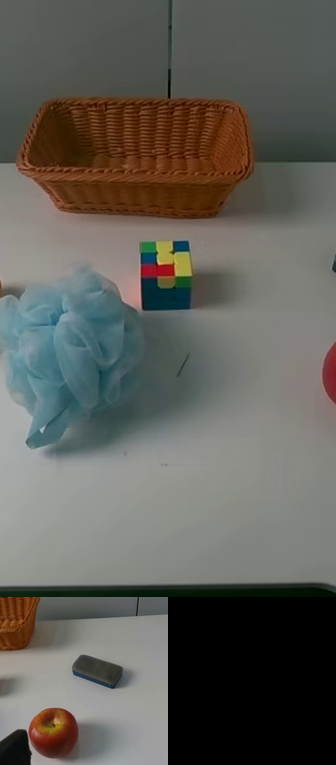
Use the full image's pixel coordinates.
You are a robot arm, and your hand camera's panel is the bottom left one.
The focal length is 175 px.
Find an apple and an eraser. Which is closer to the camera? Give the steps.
Apple: at (53, 732), depth ≈ 27.8 cm
Eraser: at (97, 670), depth ≈ 42.3 cm
Compare the depths: 27.8 < 42.3
Answer: apple
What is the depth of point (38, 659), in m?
0.489
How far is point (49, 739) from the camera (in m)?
0.274
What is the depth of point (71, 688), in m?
0.423
